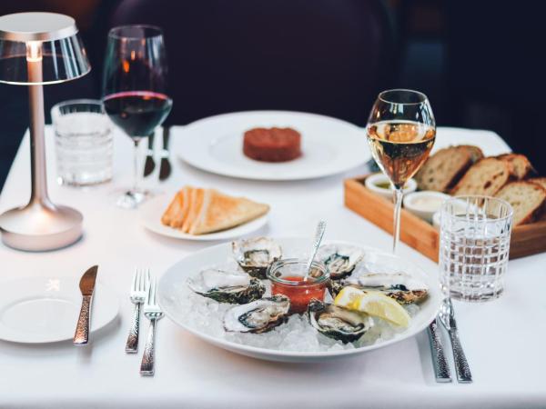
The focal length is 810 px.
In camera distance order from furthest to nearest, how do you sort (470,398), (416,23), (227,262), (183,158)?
1. (416,23)
2. (183,158)
3. (227,262)
4. (470,398)

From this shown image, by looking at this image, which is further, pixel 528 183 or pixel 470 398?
pixel 528 183

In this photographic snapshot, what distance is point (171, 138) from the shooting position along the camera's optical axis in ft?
6.38

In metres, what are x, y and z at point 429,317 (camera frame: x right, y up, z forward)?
(0.20, -0.15, 1.07)

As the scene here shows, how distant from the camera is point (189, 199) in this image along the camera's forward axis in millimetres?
1517

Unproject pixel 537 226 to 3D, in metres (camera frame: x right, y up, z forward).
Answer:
(0.45, -0.04, 1.39)

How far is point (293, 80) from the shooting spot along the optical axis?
260cm

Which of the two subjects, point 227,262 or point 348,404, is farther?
point 227,262

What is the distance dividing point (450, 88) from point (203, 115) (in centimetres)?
179

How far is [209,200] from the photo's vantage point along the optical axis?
1.52 meters

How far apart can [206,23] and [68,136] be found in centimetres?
97

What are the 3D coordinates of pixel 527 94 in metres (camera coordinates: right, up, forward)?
(1.19, 0.51, 3.80)

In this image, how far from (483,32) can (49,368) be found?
10.5ft

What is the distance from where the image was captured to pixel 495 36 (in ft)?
12.4

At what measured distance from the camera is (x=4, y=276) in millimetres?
1310

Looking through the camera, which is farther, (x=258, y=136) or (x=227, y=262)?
(x=258, y=136)

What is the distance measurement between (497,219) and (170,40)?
1560mm

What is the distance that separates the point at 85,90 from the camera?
489 cm

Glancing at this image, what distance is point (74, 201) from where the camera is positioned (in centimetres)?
162

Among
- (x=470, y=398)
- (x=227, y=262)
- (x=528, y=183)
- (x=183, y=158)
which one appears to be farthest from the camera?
(x=183, y=158)

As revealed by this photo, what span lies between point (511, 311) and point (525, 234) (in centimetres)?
21

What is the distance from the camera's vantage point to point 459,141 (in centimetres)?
200

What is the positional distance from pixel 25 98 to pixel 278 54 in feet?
9.29
